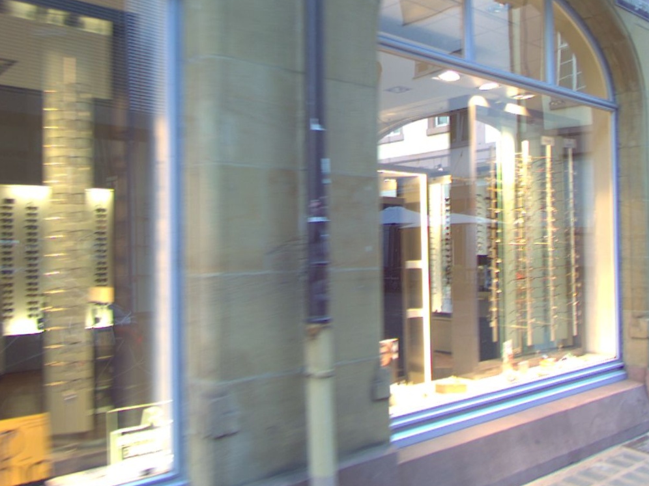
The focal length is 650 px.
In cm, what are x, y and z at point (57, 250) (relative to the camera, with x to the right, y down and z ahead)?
(-115, 3, 270)

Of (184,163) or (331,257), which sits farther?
(331,257)

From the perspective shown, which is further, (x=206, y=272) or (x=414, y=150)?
(x=414, y=150)

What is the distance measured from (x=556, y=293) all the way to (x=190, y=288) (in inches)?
159

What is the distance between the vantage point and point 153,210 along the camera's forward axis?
295cm

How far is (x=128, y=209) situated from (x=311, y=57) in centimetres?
106

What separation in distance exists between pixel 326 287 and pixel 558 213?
11.0 feet

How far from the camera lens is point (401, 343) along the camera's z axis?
9.76m

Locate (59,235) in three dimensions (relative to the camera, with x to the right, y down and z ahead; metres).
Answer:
(-1.15, -0.03, 2.72)

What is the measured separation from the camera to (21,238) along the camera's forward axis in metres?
7.62

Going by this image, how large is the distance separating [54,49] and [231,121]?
85cm

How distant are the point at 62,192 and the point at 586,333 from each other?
466cm

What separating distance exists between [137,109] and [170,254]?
2.72ft

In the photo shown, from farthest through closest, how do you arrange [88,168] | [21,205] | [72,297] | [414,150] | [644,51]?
[414,150]
[21,205]
[644,51]
[88,168]
[72,297]

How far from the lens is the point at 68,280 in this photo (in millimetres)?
2750

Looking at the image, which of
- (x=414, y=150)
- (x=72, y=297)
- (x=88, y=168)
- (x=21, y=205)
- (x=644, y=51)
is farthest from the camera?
(x=414, y=150)

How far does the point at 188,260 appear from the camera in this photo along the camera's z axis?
2.75 m

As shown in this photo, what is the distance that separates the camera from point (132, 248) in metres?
2.86

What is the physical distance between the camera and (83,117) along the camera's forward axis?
9.28 ft

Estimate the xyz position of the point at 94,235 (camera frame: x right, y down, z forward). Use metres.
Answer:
(-1.02, -0.03, 2.79)

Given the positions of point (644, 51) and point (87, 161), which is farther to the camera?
point (644, 51)

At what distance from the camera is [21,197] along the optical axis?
770 centimetres

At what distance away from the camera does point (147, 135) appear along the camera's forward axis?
9.33 ft
